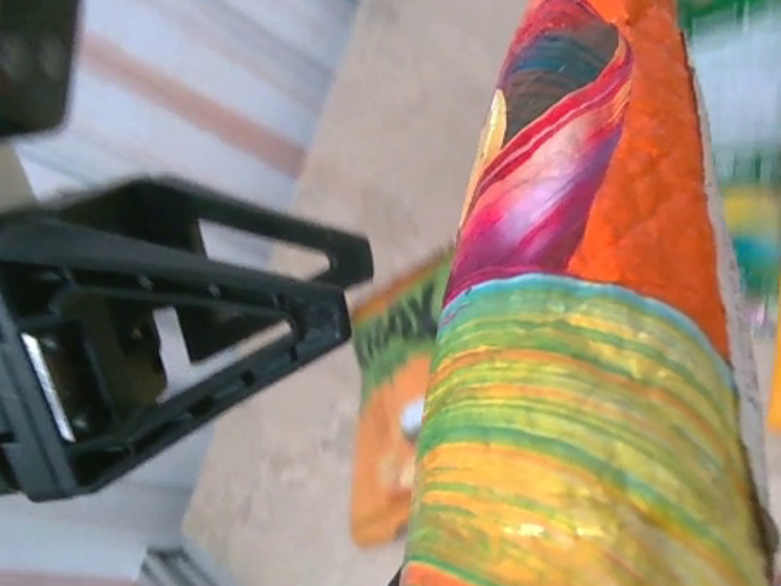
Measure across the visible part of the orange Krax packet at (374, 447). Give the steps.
Physical span ≈ 18.7 cm
Endpoints: (359, 542), (404, 275)
Apparent span = √((404 - 359)² + (542 - 275)²) = 271 px
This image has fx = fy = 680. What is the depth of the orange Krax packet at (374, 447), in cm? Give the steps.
Depth = focal length · physical span / apparent span = 680 · 18.7 / 271 = 46.9 cm
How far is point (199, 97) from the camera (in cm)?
73.3
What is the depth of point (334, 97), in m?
0.74
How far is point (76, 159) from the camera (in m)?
0.67
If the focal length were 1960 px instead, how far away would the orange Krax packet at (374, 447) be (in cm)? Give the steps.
Depth = focal length · physical span / apparent span = 1960 · 18.7 / 271 = 135.2 cm
